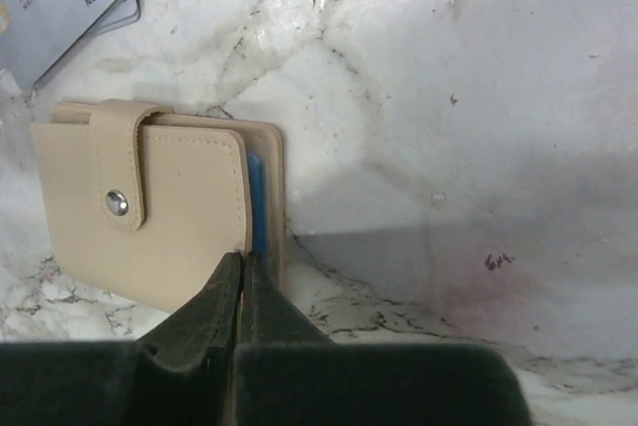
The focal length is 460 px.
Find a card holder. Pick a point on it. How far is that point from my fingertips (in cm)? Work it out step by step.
Where the fingertips would meet: at (246, 265), depth ≈ 14.9 cm
Card holder: at (147, 184), depth ≈ 15.7 cm
Ahead = object depth - fingertip depth = 15.7 - 14.9 = 0.8 cm
Right of the fingertips ≈ -3.4 cm
Down from the fingertips ≈ -2.6 cm
Total distance = sqrt(ahead^2 + right^2 + down^2) = sqrt(0.8^2 + (-3.4)^2 + (-2.6)^2) = 4.4 cm
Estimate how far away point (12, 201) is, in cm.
23.7
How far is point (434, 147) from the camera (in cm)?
11.9
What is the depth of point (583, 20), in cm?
9.4
